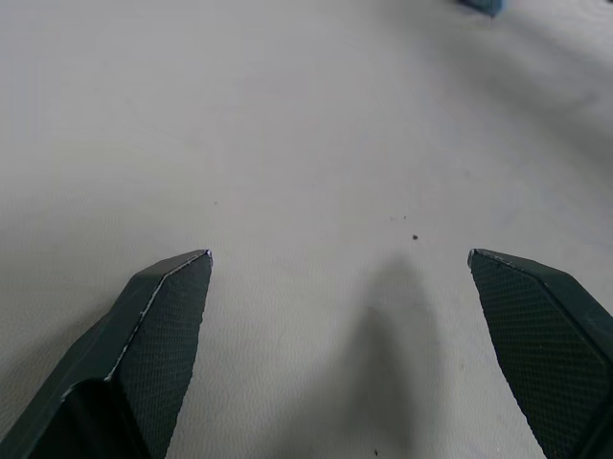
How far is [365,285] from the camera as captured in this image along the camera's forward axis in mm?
117

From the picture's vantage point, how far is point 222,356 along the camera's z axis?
3.78 inches

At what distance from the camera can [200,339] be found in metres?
0.097

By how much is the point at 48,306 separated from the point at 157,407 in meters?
0.050

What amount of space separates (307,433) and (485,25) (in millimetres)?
301

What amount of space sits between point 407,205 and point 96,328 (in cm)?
11.1

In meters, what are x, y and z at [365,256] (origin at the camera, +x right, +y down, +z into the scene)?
(0.019, 0.009, 0.123)

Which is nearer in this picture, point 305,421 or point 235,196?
point 305,421

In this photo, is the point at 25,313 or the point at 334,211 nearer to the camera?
the point at 25,313

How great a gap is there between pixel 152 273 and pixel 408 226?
0.090 meters

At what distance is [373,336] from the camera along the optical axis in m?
0.108

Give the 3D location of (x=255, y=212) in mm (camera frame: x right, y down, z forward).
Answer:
(-17, -6, 125)

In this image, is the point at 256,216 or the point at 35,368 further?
the point at 256,216

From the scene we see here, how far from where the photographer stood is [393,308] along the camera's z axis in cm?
11.4

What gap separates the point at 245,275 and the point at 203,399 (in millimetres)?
35

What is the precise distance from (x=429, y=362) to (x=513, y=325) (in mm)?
32

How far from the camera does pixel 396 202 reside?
142 mm

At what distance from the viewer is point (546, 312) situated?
0.069m

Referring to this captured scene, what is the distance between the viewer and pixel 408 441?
0.306 ft

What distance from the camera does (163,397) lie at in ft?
0.229

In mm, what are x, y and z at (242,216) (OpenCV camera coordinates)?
(-21, -4, 123)
